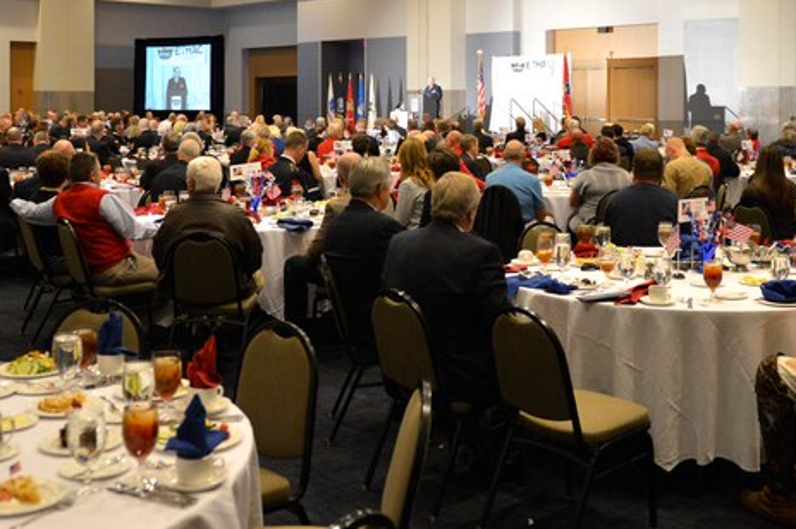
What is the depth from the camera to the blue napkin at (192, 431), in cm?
241.0
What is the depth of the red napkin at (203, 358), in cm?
288.5
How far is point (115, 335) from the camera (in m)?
3.273
